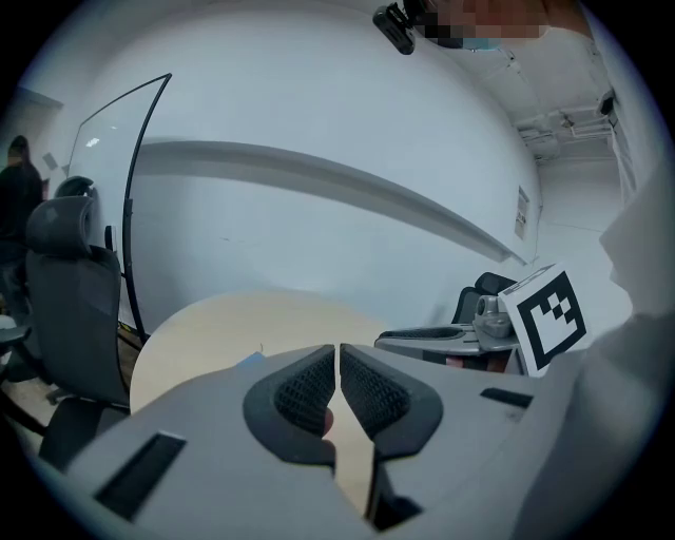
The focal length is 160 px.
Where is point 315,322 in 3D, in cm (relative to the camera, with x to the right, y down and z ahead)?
(-10.4, 24.5, 69.6)

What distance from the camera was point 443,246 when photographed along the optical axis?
3.826ft

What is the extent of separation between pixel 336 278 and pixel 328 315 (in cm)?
31.9

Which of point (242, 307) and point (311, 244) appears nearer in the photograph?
point (242, 307)

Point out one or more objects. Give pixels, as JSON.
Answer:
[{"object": "high-backed chair", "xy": [64, 305]}, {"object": "notebook", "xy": [252, 360]}]

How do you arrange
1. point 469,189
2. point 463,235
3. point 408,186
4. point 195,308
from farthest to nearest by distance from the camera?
1. point 463,235
2. point 469,189
3. point 408,186
4. point 195,308

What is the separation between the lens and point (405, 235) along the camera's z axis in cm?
106.8

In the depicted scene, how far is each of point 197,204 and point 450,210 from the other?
5.434 ft

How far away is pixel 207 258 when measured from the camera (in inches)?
33.08

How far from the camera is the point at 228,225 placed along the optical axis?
824mm

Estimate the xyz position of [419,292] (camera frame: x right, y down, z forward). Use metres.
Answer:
(0.662, 0.202, 1.224)

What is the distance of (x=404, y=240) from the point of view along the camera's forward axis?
1.076 m

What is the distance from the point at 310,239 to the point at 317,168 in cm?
43.1

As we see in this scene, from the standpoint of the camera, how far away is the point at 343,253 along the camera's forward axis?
100.9cm

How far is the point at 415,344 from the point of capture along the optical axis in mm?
125

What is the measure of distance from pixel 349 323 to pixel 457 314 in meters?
0.959

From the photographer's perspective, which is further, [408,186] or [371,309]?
[371,309]

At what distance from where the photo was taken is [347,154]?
73.4 cm
